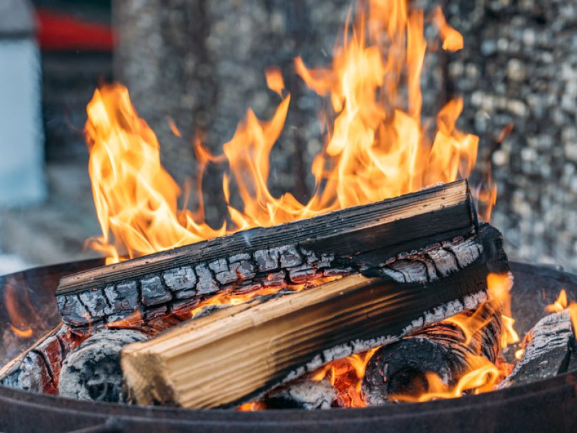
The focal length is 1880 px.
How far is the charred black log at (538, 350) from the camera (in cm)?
137.8
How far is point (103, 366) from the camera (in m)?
1.330
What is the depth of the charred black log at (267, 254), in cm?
136.5
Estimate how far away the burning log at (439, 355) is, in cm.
134.9
